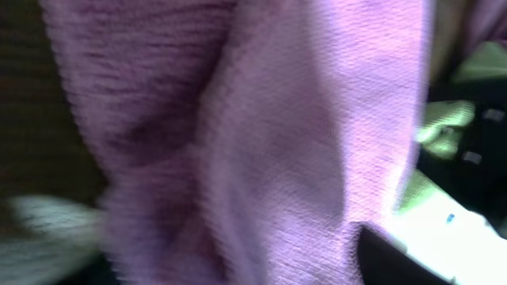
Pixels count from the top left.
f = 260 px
Question: In the image from the wrist camera, what shift lines the gripper up on the lilac cloth seen at (220, 93) in centimetres? Count right and up as positive.
Answer: -1.2, +4.8

Question: Estimate how much forward motion is left before the fingertips come level with the lilac cloth seen at (220, 93). [centimetres]
Answer: 2.0

